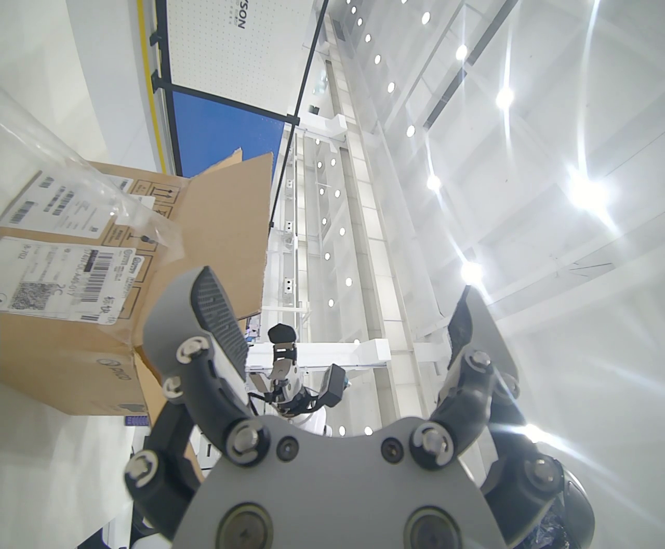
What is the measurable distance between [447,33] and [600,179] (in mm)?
4062

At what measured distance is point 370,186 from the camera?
21.346ft

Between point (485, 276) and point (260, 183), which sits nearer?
point (260, 183)

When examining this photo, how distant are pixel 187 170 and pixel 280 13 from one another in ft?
5.458

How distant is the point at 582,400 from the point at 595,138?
130.32 inches

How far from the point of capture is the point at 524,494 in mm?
56

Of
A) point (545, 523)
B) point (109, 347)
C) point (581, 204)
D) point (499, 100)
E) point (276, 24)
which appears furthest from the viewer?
point (499, 100)

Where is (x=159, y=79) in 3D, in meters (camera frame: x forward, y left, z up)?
(1.830, 1.427, 1.533)

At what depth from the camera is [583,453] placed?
2793mm

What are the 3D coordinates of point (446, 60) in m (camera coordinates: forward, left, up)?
(4.617, -2.078, 4.180)

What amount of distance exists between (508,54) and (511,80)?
46.0cm

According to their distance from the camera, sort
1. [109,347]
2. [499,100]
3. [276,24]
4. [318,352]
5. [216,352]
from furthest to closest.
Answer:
1. [318,352]
2. [499,100]
3. [276,24]
4. [109,347]
5. [216,352]

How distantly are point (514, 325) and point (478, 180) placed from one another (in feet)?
8.075

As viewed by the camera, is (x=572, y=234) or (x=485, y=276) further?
(x=485, y=276)

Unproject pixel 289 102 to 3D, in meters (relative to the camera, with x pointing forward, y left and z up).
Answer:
(2.082, 0.436, 1.474)

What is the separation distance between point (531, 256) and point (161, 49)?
4.721m

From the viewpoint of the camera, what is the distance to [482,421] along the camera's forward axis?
0.219ft

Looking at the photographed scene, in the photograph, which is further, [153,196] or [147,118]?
[147,118]

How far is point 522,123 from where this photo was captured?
3549 millimetres

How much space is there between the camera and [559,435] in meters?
3.059

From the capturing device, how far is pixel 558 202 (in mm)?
3237

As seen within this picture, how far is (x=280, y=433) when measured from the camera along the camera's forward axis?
0.062m

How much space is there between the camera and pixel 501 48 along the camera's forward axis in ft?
12.191
